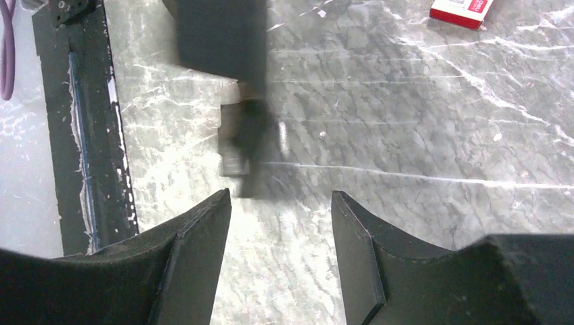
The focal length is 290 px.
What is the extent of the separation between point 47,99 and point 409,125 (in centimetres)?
45.0

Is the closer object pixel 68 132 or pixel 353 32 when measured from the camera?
pixel 353 32

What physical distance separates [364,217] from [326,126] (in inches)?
6.37

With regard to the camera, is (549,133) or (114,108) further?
(114,108)

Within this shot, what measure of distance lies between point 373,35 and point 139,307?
255 mm

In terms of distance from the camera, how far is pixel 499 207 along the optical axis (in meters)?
0.208

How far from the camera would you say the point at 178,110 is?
314 millimetres

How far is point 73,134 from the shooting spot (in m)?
0.361

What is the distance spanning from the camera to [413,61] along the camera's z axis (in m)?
0.237

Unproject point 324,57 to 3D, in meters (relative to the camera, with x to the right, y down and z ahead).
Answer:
(0.029, -0.093, 0.263)

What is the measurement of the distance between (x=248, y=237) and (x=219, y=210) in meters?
0.153

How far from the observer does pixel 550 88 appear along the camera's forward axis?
20.4 centimetres

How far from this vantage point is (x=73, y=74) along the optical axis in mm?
373

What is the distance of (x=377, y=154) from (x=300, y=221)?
8.7 centimetres

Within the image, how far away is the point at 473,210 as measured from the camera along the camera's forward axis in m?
0.213

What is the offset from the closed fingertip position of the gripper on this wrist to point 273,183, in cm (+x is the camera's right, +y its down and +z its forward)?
(-1.2, 0.2, 12.0)

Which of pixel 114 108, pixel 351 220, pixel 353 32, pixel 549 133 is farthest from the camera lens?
pixel 114 108

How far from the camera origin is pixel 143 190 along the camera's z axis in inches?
12.64

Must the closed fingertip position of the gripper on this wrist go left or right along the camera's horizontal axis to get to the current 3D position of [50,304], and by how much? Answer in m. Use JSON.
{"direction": "left", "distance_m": 0.030}

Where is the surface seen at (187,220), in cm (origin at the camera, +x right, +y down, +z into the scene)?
(-3.6, 2.1, 10.2)

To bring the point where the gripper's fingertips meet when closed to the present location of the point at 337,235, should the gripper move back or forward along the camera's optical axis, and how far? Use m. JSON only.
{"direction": "back", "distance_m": 0.021}

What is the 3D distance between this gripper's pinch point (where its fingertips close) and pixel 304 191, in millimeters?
111

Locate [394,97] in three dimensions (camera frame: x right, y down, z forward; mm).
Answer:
(83, -52, 240)

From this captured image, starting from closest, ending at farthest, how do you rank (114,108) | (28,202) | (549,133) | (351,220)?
(351,220) < (549,133) < (114,108) < (28,202)

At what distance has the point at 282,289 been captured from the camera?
0.257 m

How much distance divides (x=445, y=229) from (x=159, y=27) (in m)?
0.357

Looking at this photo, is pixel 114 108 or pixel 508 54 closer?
pixel 508 54
